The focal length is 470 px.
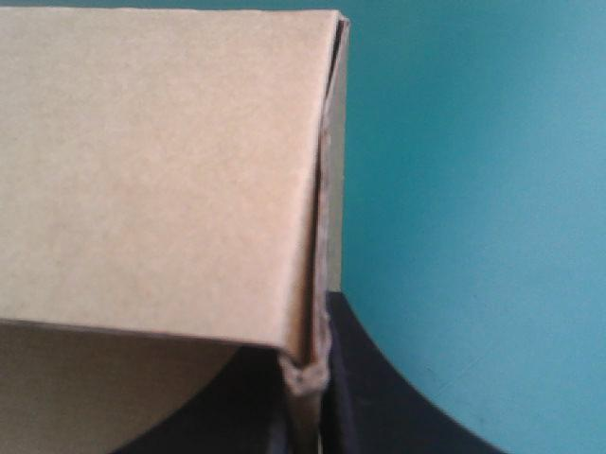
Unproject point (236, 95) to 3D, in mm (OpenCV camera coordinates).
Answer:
(-15, -25, 108)

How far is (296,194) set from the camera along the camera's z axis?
91 mm

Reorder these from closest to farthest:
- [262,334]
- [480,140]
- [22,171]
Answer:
[262,334]
[22,171]
[480,140]

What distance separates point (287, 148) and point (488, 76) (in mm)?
270

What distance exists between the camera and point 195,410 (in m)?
0.070

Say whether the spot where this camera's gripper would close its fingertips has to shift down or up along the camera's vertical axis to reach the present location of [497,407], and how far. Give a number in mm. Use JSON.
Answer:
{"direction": "down", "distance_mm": 59}

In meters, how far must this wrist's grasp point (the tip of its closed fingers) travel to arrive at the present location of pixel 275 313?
0.050

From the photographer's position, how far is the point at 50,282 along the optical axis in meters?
0.079

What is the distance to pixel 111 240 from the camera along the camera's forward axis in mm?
84

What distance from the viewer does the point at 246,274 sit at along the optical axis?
0.079 m

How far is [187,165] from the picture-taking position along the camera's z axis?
94 millimetres

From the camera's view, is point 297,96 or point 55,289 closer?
point 55,289

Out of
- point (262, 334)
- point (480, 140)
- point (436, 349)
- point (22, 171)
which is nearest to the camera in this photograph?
point (262, 334)

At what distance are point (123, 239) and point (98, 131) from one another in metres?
0.030

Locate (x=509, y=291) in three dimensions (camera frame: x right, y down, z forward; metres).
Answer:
(0.106, 0.044, 0.240)

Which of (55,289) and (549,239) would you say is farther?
(549,239)

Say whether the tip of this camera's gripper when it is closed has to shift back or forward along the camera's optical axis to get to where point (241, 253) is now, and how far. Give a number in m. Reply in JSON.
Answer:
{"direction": "back", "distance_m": 0.040}

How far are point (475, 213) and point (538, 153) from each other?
5.5 centimetres

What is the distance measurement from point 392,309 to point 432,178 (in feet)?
0.289

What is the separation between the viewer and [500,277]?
9.67 inches

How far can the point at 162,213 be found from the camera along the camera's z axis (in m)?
0.087

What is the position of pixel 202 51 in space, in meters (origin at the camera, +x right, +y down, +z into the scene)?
(-0.025, -0.039, 0.118)

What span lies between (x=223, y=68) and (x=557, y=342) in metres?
0.200

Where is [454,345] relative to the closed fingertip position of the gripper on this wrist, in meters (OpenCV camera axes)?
(0.075, 0.038, 0.112)

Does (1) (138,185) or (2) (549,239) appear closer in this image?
(1) (138,185)

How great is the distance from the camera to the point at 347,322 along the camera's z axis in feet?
0.333

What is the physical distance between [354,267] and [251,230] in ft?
0.632
